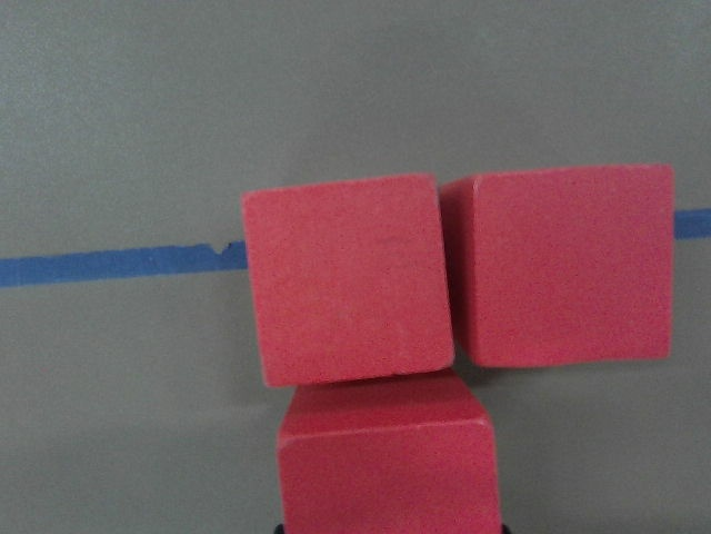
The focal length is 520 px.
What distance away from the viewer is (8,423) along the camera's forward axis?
185 millimetres

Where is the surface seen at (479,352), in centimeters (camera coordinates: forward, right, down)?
(13.3, 3.2, 2.1)

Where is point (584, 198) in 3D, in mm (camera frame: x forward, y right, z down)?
(130, 58, -18)

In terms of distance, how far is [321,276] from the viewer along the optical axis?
13.2 centimetres

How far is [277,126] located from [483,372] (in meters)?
0.11

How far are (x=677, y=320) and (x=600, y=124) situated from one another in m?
0.07

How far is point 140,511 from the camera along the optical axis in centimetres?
18.8

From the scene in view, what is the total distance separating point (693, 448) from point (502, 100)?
0.14 meters

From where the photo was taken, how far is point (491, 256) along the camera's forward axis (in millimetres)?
131

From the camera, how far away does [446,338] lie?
0.436ft

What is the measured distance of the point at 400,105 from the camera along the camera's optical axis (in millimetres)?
177

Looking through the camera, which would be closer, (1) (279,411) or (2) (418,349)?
(2) (418,349)

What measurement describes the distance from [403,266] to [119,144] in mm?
112

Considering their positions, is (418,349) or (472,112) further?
(472,112)

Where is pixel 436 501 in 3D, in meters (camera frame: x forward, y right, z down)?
(0.122, 0.019, 0.055)

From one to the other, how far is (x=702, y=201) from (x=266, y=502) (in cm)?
18.9

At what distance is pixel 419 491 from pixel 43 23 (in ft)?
0.62

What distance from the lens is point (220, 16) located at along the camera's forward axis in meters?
0.17

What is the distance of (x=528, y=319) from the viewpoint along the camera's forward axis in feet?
0.43

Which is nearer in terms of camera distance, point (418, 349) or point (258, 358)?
point (418, 349)

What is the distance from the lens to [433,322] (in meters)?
0.13
